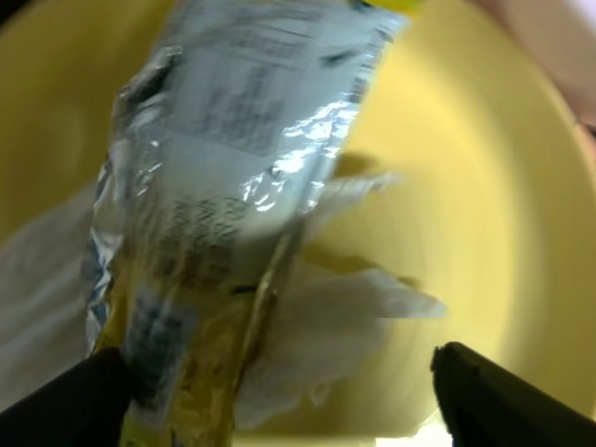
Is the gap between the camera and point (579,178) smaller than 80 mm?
nope
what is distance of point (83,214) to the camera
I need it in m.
That's 0.118 m.
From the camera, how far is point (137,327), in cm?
I'd say 8.0 cm.
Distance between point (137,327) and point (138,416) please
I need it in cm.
It's about 2.0 cm.
